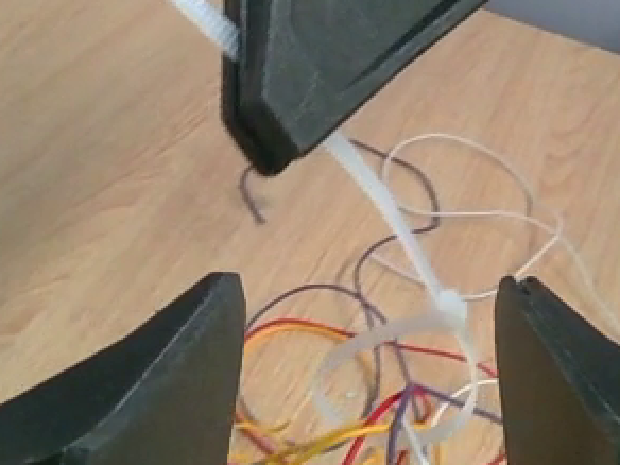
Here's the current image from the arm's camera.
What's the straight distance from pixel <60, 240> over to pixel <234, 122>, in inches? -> roughly 11.6 inches
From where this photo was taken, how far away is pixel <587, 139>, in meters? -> roughly 0.542 meters
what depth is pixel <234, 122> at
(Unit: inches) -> roughly 5.1 inches
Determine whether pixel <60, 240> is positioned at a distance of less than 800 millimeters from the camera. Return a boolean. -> true
